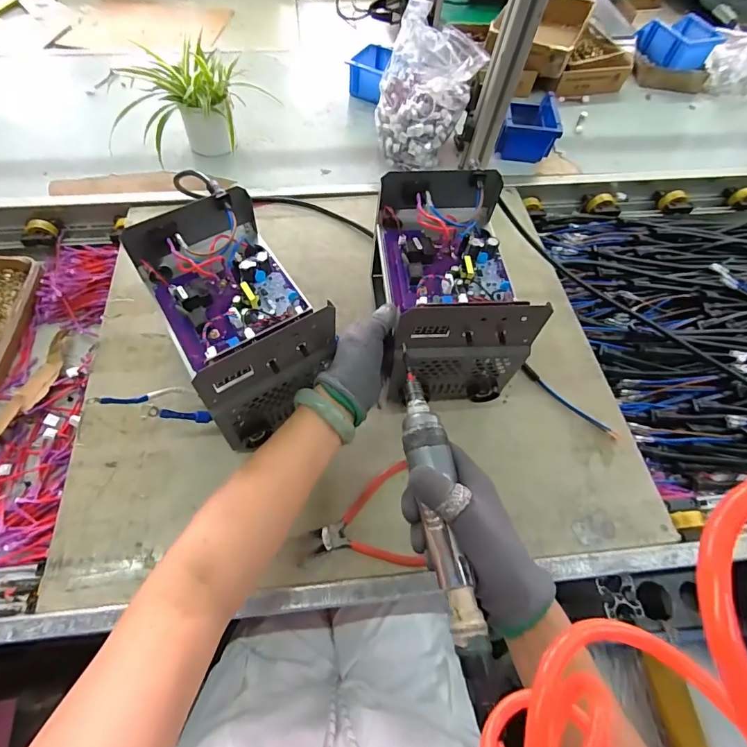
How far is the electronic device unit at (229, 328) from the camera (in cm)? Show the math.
Opposite edges: (125, 227), (279, 427)
True size ≈ 29.1 cm
Size in the image = √((279 − 125)² + (427 − 227)²) = 252 px
Focal length ≈ 440 px
Distance from the camera = focal length × true size ÷ size in the image = 440 × 29.1 ÷ 252 = 50.8 cm
